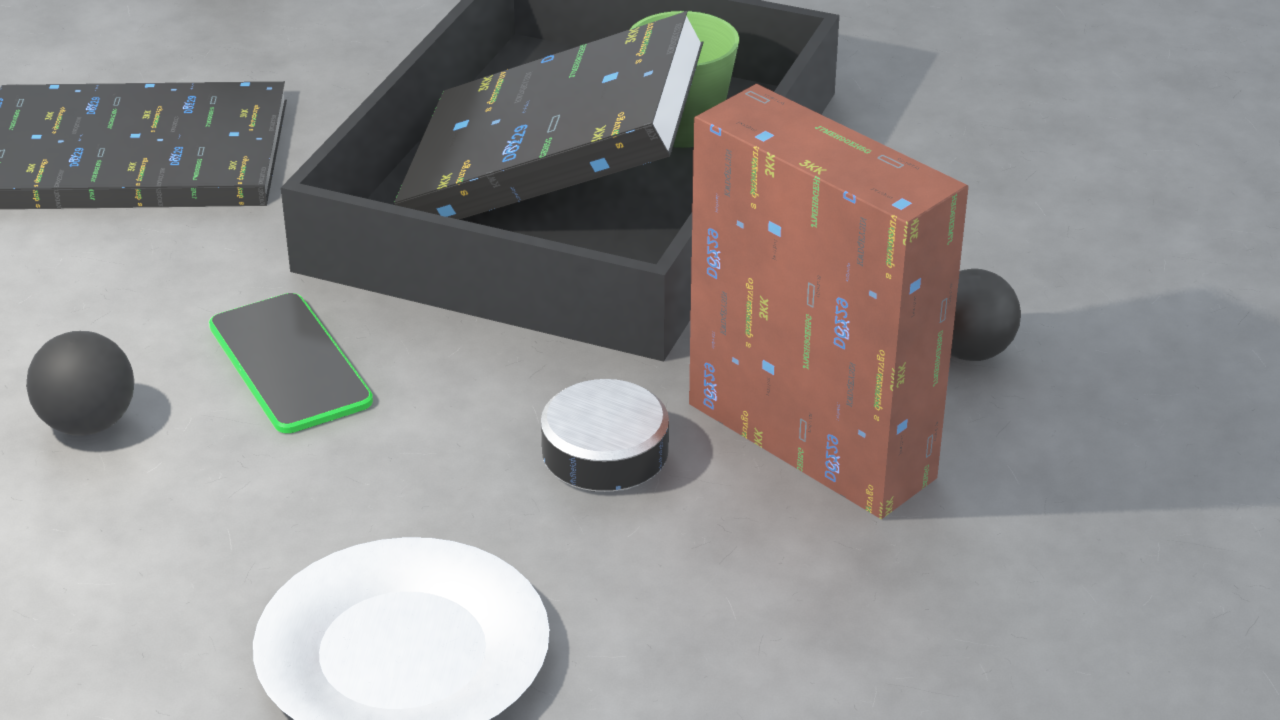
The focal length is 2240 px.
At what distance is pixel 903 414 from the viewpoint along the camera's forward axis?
1.413m

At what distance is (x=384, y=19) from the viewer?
6.519 feet

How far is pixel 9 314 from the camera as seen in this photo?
1.633 metres

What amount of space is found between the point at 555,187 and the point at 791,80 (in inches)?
8.86

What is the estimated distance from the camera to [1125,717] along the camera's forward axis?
1.316m

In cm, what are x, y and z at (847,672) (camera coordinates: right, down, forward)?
(12.5, 18.8, 134.5)

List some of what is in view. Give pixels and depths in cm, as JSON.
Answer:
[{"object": "can", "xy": [605, 435], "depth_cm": 146.8}]

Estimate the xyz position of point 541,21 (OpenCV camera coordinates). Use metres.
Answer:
(-0.085, -0.294, 1.942)

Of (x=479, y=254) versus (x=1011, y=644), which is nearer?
(x=1011, y=644)

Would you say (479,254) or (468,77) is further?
(468,77)

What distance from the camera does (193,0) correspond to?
6.610 ft

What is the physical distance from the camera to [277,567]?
1.418 m

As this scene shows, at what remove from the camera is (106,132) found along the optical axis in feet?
5.904

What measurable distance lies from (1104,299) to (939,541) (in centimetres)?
30.6

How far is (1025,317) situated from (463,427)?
422mm

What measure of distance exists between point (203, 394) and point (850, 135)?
1.620 feet

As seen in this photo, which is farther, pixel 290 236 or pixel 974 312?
pixel 290 236

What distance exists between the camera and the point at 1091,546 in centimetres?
143.4
